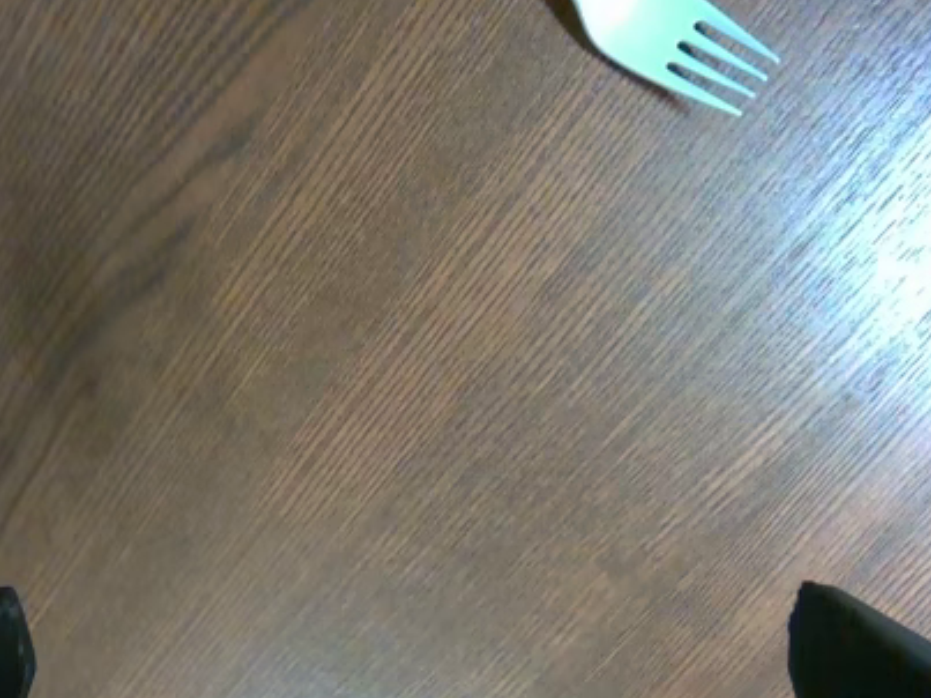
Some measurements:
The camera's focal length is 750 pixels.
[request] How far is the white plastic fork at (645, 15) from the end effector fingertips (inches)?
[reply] 7.1
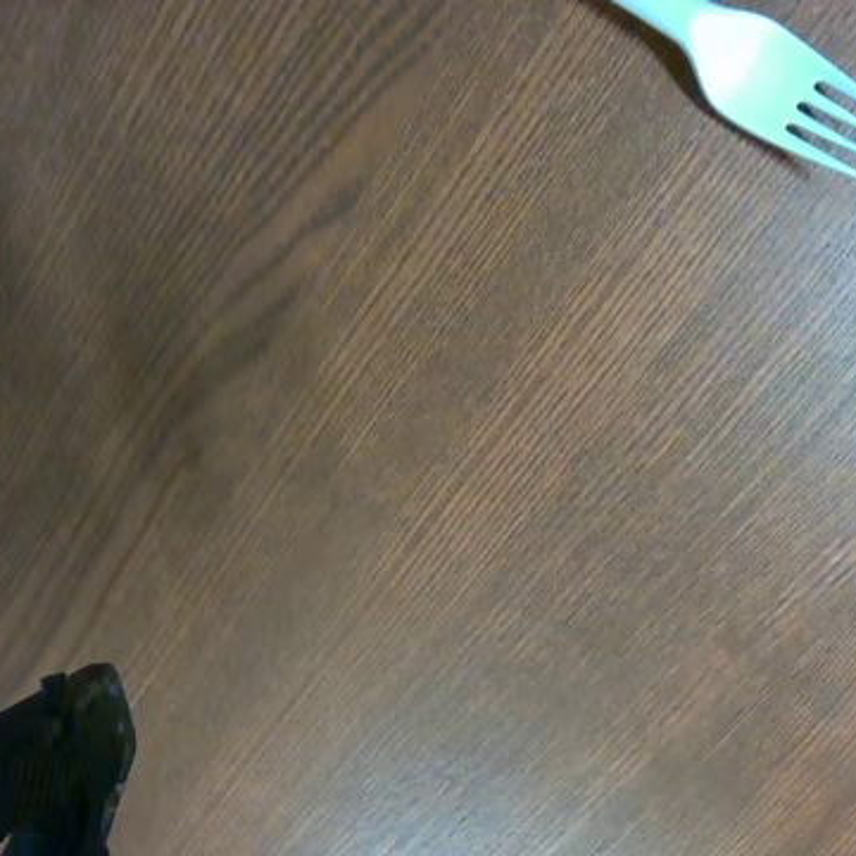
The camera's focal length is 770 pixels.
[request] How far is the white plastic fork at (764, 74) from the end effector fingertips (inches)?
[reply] 7.1
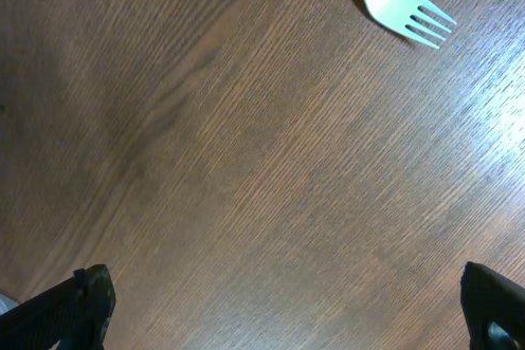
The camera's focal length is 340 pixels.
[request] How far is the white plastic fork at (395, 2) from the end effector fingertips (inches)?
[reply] 7.1
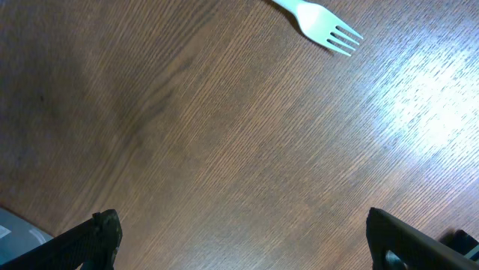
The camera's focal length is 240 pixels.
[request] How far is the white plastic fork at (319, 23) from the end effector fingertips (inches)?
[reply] 7.1
